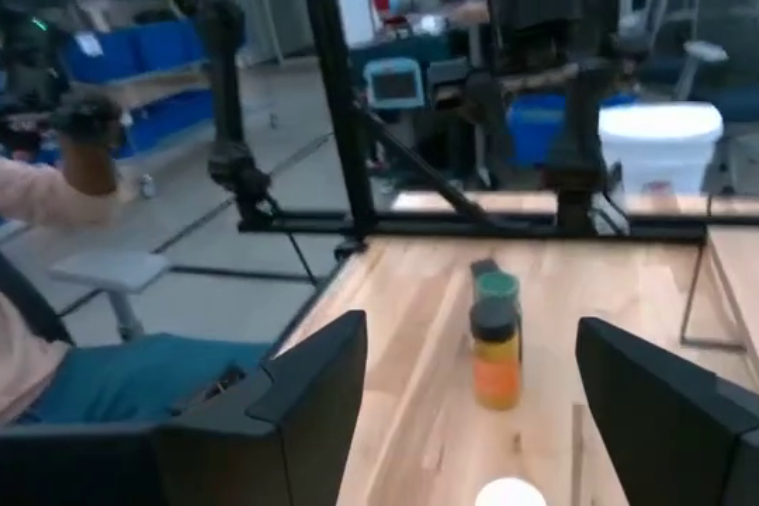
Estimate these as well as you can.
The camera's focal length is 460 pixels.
In reality, the black lid is 41 mm wide.
The depth of the white bucket is 1592 mm.
